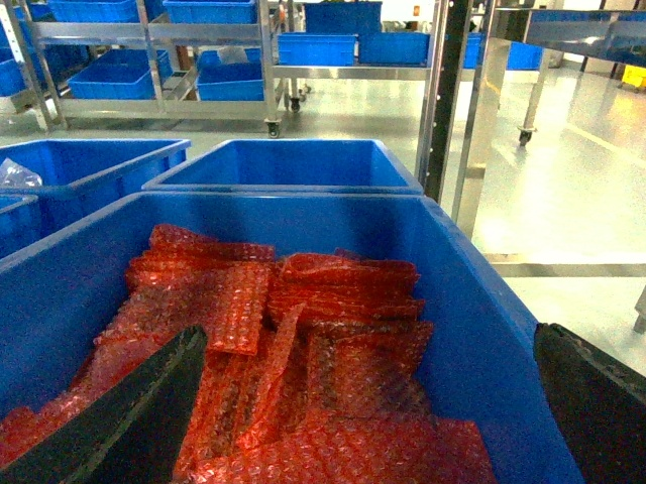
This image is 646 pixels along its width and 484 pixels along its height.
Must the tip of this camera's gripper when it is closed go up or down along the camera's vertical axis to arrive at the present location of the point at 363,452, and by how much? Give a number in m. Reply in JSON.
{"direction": "down", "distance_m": 0.085}

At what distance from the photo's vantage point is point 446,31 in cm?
64.1

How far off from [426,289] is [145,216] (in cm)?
31.8

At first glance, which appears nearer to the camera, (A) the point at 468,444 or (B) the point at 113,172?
(A) the point at 468,444

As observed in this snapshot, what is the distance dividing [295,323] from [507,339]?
16.8 centimetres

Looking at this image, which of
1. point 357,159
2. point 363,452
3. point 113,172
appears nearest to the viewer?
point 363,452

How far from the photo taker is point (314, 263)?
0.397 meters

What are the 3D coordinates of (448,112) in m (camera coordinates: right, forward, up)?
(0.207, 0.704, 0.243)

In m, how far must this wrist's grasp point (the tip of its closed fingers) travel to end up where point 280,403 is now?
0.188

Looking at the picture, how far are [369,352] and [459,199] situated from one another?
0.497 metres

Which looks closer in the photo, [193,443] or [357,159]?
[193,443]

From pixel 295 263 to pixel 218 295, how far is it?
77 mm

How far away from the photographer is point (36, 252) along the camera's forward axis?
0.982ft

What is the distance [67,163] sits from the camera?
92.3 centimetres

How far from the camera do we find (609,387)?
0.077m

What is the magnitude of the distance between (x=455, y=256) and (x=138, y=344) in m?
0.253

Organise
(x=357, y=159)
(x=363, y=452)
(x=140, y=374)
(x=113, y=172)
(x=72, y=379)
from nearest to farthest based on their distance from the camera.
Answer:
(x=140, y=374) → (x=363, y=452) → (x=72, y=379) → (x=113, y=172) → (x=357, y=159)

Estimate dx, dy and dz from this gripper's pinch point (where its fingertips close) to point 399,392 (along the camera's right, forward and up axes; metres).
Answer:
(0.048, 0.233, -0.094)

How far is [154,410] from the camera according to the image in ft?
0.247

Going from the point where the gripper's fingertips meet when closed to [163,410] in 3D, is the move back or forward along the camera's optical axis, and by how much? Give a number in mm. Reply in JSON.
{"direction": "back", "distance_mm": 23}

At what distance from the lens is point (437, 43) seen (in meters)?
0.658

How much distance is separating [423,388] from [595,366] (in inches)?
11.69

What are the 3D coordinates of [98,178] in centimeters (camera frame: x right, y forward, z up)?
(-31.5, 55.0, 9.9)

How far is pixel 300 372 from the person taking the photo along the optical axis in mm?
306

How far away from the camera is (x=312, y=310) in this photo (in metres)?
0.364

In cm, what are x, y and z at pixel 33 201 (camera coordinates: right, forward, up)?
(-33.5, 45.6, 5.7)

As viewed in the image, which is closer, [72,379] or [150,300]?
[72,379]
